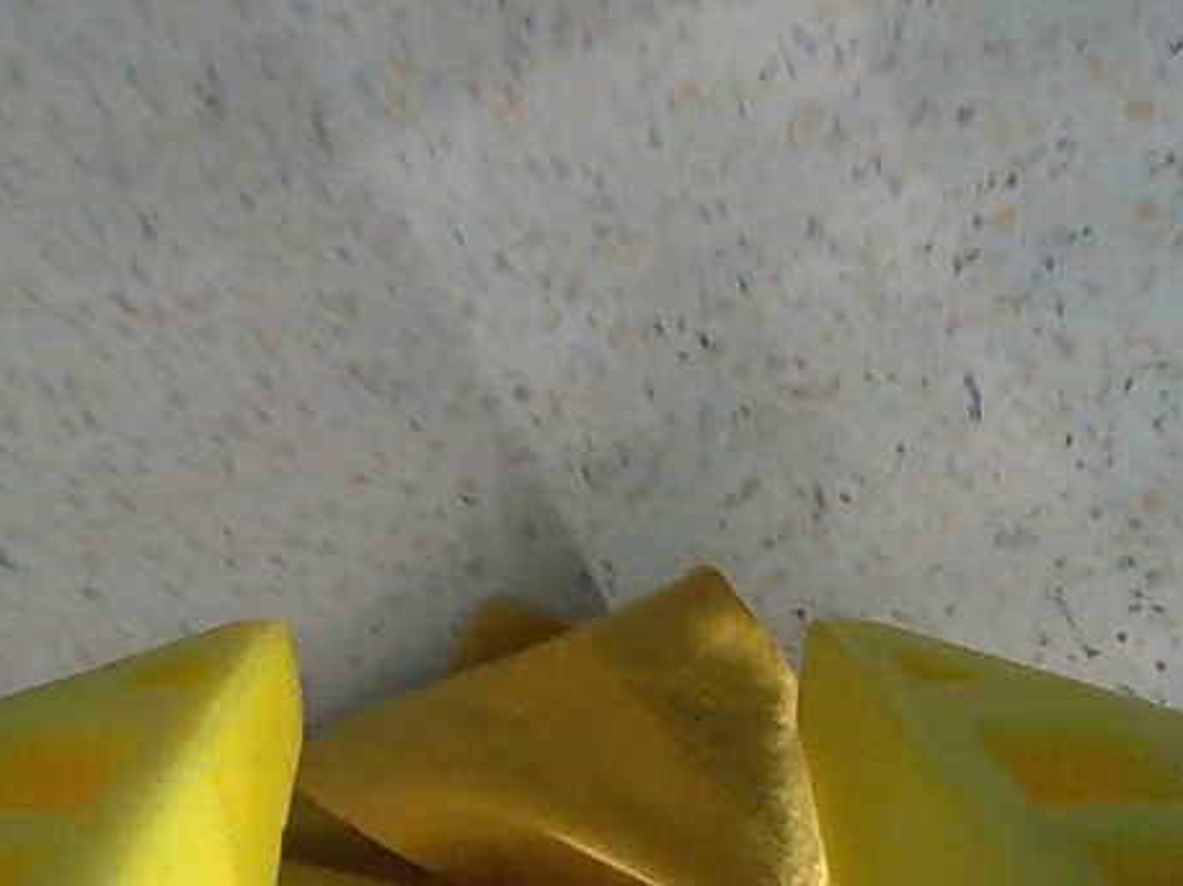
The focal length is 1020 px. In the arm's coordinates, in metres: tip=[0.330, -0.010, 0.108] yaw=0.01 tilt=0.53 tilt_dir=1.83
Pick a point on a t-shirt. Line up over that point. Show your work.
T-shirt: pixel (608, 755)
Where the gripper would land: (621, 511)
Offset right in the image: about 0.001 m
Offset up in the image: about -0.028 m
Image right, in the arm's axes = (cos(yaw), sin(yaw)) = (cos(0.01), sin(0.01)) = (1.000, 0.010)
Image up, in the arm's axes = (-sin(yaw), cos(yaw)) = (-0.010, 1.000)
Move = offset right * image right + offset up * image up = 0.001 * (1.000, 0.010) + (-0.028) * (-0.010, 1.000) = (0.001, -0.028) m
Goal = tip + move = (0.330, -0.010) + (0.001, -0.028) = (0.331, -0.038) m
Length of the move = sqrt(0.001^2 + (-0.028)^2) = 0.028 m
Already lined up (within 0.02 m)? 0.028 >= 0.02, so no
